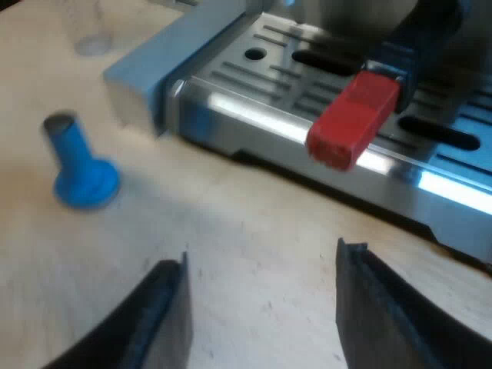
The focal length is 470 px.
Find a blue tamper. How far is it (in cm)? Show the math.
Pixel: (88, 180)
Endpoints: (43, 126), (103, 205)
Apparent size = sqrt((103 - 43)^2 + (205 - 126)^2) = 99 px
Real size ≈ 7.5 cm
Depth = focal length * real size / apparent size = 470 * 7.5 / 99 = 35.6 cm
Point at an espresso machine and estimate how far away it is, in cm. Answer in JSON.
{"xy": [240, 77], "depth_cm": 38.9}
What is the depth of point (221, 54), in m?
0.414
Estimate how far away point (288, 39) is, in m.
0.421
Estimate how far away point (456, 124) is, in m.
0.338
